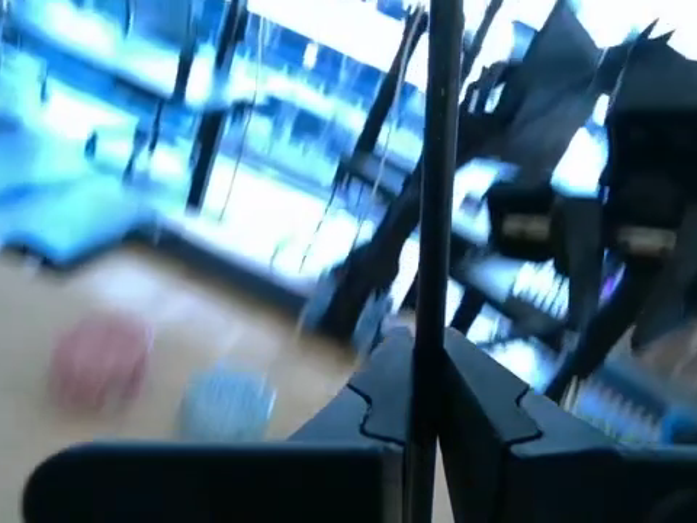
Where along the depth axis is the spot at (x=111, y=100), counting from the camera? 3178 millimetres
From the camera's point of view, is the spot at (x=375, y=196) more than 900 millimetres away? Yep
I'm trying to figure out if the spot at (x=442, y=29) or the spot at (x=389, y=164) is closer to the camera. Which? The spot at (x=442, y=29)
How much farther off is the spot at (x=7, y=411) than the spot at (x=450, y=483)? 230 millimetres
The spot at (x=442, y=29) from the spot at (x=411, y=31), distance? 1133 millimetres
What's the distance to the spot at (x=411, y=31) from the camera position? 1089 millimetres
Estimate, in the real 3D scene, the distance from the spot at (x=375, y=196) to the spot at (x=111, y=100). 2706 millimetres
